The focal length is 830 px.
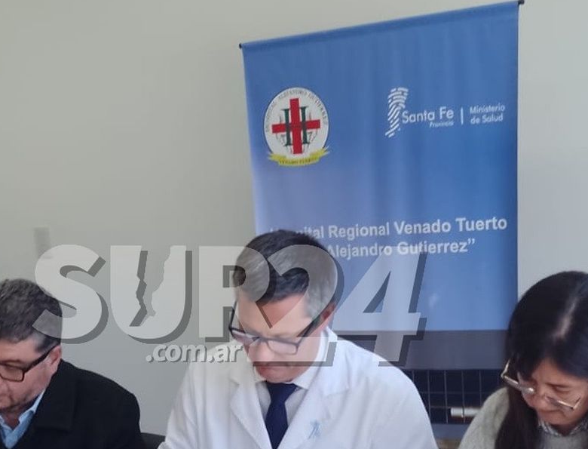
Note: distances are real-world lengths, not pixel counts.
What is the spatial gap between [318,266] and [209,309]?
72.1 inches

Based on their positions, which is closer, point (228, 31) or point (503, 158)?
point (503, 158)

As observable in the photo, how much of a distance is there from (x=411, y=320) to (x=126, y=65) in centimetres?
169

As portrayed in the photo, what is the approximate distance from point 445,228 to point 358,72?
2.15 ft

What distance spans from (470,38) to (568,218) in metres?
0.78

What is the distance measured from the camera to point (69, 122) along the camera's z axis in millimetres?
3824

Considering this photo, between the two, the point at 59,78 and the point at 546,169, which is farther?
the point at 59,78

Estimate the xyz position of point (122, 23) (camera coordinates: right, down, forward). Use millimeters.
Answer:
(-755, -877, 3707)

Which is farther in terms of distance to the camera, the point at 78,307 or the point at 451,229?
the point at 78,307

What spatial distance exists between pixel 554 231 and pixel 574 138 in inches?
13.7

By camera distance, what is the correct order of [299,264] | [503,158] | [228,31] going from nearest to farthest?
[299,264] → [503,158] → [228,31]

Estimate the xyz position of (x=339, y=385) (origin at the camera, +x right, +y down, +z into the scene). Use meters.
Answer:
(0.10, 0.37, 1.91)

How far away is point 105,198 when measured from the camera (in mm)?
3805

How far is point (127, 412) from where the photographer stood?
2.08 metres

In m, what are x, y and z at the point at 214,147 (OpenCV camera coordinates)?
(-0.35, -0.33, 3.64)

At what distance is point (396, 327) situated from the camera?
3.19 meters

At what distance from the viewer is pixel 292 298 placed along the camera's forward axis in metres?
1.81

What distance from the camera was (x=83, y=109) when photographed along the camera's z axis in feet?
12.5

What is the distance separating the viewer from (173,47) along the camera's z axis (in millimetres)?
3646

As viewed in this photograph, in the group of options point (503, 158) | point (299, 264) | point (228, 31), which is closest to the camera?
point (299, 264)

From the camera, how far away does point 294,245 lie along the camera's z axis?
190 centimetres

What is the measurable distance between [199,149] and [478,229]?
1276 mm

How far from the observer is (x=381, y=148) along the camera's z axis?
3148 millimetres
